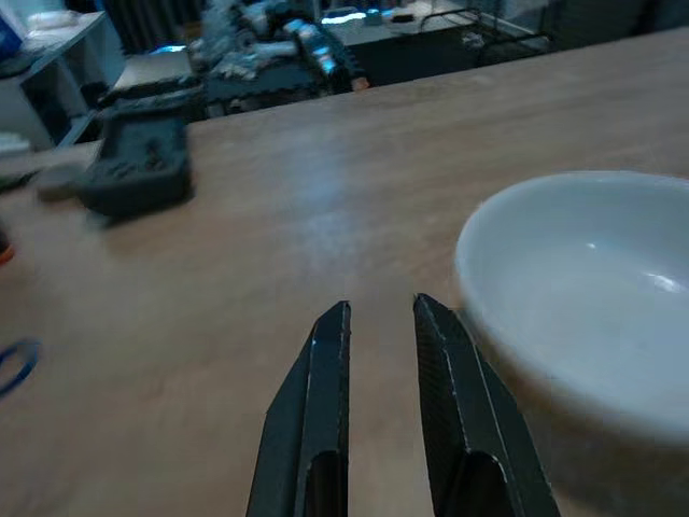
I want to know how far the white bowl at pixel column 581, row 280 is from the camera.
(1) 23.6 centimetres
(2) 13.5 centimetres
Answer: (1)
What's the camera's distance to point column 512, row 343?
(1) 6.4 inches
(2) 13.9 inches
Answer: (1)
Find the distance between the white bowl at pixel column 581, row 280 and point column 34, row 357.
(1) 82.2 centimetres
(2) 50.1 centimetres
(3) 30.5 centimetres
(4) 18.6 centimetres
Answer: (3)
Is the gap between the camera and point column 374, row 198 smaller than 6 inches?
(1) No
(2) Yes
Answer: (1)
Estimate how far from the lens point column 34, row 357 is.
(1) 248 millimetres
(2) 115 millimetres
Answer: (1)
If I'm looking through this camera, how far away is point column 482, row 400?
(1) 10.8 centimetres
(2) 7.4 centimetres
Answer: (2)
